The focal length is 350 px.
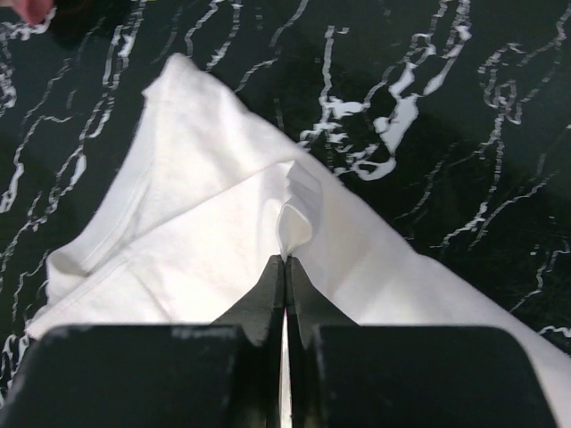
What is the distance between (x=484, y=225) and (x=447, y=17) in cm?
10.8

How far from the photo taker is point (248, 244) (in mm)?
211

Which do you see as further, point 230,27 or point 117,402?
point 230,27

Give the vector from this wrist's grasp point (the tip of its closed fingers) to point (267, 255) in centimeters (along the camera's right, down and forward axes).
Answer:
(-1.1, 0.2, 5.2)

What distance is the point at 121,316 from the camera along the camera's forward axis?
0.25 metres

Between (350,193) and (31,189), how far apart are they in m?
0.27

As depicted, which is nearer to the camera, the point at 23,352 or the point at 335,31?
the point at 335,31

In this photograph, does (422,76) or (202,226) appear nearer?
(422,76)

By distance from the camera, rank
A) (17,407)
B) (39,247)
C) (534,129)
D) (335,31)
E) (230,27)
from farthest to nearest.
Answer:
(39,247) > (230,27) > (335,31) > (534,129) > (17,407)

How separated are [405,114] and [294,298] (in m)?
0.13

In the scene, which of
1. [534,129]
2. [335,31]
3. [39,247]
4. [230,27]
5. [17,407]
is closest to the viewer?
[17,407]

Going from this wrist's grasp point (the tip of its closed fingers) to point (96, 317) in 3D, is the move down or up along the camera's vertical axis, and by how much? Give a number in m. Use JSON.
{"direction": "down", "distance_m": 0.054}

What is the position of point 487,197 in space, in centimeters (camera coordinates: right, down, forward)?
(10.0, -1.0, 17.5)

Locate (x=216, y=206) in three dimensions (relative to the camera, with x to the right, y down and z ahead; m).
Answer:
(-0.045, -0.007, 0.217)

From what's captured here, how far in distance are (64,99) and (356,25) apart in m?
0.23

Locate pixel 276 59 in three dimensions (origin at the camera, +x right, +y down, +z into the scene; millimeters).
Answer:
(-8, -96, 210)

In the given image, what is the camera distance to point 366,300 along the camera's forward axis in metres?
0.18

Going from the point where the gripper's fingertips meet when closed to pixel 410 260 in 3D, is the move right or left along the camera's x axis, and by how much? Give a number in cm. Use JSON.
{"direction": "right", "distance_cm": 6.3}

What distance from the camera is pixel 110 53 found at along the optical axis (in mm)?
255

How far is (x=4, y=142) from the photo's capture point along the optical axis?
11.84 inches

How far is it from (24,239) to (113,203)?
111 mm

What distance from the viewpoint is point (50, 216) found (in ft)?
0.94

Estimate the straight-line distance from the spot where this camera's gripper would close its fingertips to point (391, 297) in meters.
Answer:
0.07

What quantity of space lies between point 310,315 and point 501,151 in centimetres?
14.5

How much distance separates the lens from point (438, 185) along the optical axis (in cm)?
18.3

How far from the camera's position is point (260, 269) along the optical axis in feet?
0.68

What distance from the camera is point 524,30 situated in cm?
16.6
